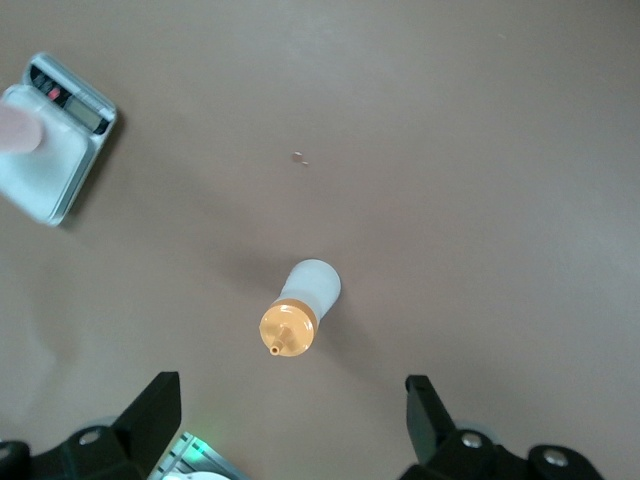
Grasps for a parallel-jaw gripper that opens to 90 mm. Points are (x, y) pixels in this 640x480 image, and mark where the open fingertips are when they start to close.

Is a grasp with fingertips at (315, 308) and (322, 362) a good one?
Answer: No

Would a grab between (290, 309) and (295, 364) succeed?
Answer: Yes

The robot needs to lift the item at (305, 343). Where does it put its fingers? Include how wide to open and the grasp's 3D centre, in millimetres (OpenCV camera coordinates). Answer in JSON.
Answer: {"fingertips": [[254, 304], [320, 355]], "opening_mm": 78, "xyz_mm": [-33, 82, 361]}

